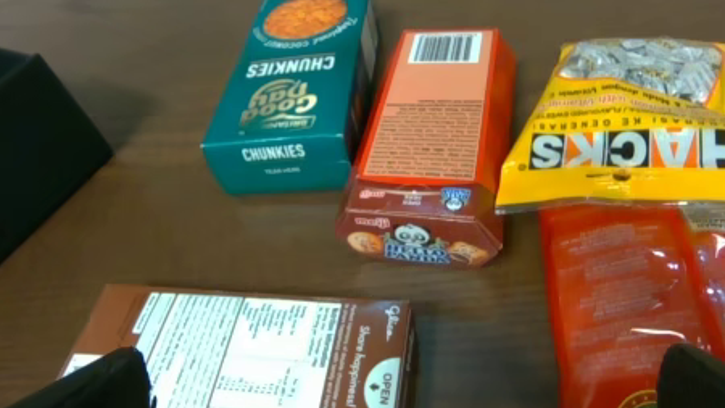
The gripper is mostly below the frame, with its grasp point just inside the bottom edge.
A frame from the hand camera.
How far left or right of the fingertips is the brown box at [419, 216]?
Answer: right by 10 millimeters
How far does the brown box at [419, 216] lie from the point of view of this shot?
Answer: about 232 millimeters
